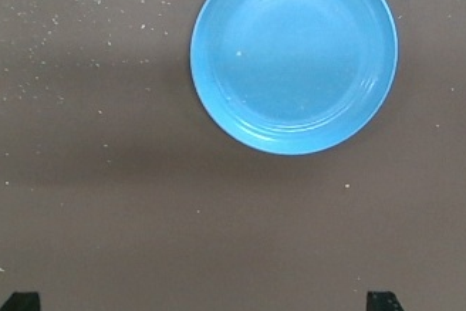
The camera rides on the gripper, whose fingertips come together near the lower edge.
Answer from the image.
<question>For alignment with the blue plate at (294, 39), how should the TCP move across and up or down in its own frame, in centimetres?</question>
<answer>6.2 right and 8.4 up</answer>
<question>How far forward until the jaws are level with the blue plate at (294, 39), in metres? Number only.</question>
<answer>0.380</answer>
